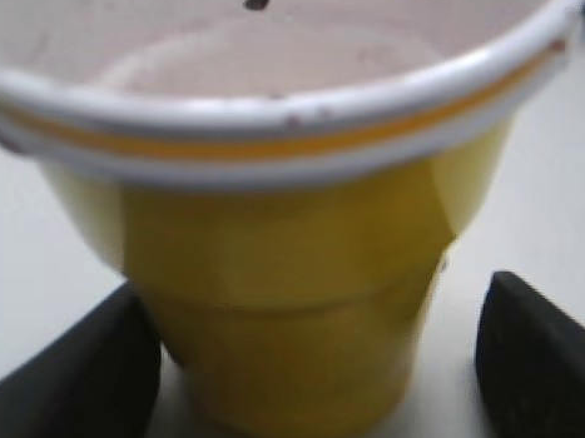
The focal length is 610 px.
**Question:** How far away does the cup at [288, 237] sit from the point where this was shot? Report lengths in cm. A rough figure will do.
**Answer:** 7 cm

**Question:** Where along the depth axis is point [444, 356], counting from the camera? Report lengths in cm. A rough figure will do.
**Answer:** 13 cm

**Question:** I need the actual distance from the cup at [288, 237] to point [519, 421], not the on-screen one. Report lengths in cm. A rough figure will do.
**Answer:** 6 cm

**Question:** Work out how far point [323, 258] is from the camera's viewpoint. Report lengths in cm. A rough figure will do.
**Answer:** 7 cm

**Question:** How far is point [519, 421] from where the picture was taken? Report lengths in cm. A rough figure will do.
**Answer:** 10 cm

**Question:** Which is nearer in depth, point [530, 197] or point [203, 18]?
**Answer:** Point [203, 18]

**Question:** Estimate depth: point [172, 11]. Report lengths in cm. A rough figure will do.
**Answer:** 12 cm

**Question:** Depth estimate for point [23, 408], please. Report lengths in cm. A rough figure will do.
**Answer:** 8 cm

